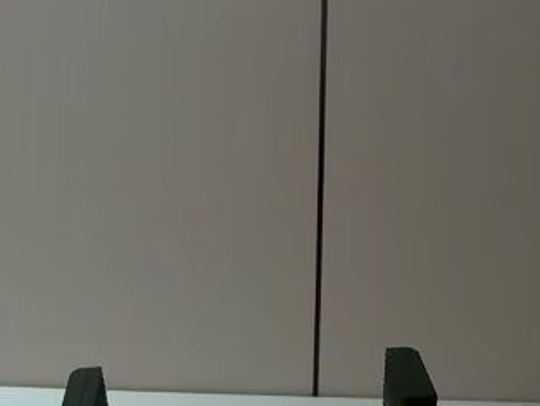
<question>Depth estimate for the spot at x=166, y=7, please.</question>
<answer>18.1 in</answer>
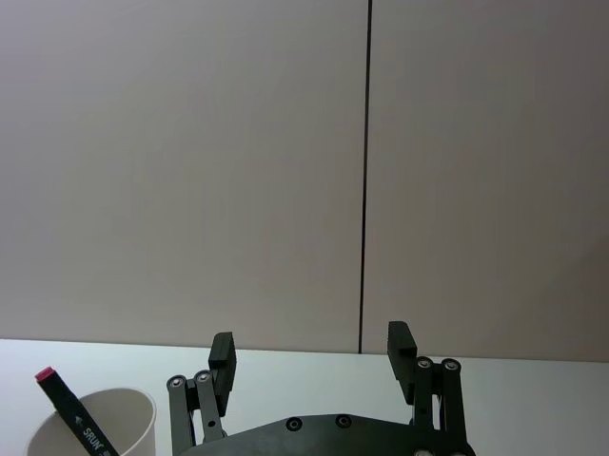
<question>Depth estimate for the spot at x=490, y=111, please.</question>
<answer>17.1 in</answer>
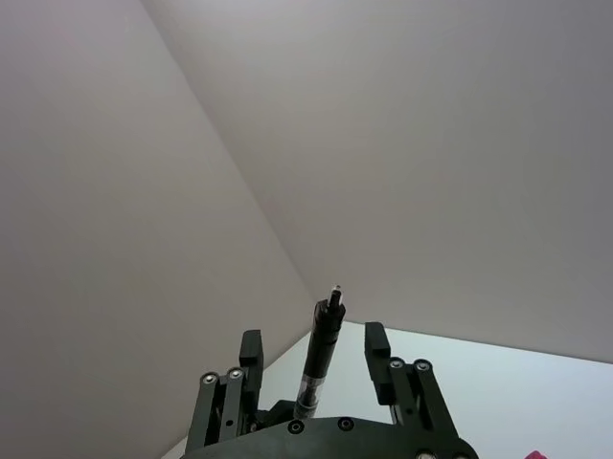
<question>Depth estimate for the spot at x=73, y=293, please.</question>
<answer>31.0 in</answer>
